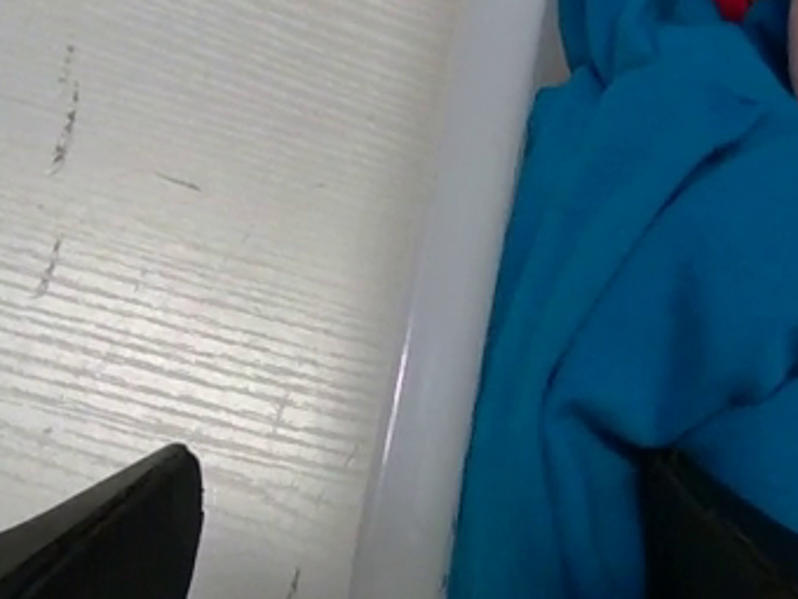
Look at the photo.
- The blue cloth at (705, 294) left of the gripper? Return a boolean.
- False
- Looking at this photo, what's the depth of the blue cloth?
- 14 cm
